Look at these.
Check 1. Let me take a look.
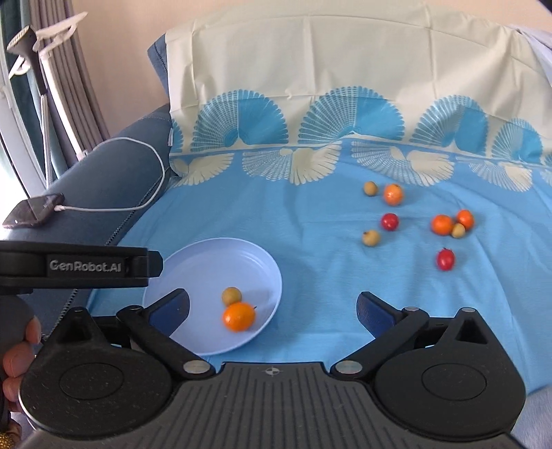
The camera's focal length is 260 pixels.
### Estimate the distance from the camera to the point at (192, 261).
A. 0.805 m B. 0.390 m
B

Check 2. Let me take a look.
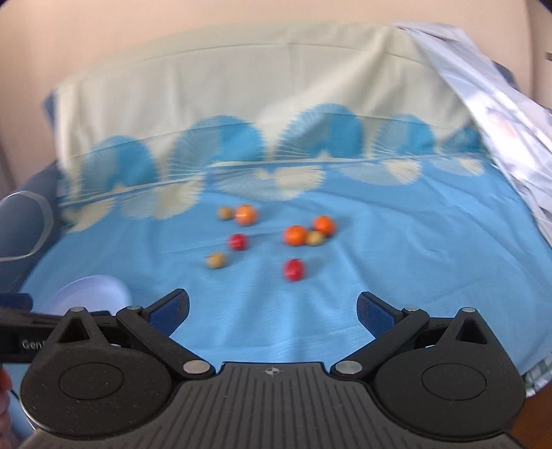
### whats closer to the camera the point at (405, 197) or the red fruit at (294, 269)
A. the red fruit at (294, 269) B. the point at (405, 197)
A

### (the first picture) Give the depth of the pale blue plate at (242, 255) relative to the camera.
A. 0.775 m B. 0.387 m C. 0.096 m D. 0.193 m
B

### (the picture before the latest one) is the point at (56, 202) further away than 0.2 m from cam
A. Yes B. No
A

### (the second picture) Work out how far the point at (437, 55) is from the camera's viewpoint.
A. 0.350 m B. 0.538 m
B

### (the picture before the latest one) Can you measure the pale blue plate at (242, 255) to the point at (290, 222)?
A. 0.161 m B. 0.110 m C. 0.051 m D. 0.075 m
B

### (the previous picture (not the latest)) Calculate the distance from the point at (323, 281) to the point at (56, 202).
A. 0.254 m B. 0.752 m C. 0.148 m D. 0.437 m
D

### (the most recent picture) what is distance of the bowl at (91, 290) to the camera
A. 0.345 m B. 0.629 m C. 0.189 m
A

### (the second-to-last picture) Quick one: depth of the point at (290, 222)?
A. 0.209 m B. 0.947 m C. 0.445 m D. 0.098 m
C

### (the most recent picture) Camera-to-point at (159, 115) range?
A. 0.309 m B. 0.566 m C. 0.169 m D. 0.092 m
B

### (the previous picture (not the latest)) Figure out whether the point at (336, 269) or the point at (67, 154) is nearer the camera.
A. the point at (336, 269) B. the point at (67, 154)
A

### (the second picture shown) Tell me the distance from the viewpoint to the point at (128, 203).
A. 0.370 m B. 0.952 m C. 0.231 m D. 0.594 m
D

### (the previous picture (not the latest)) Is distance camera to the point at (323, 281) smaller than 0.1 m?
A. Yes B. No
B

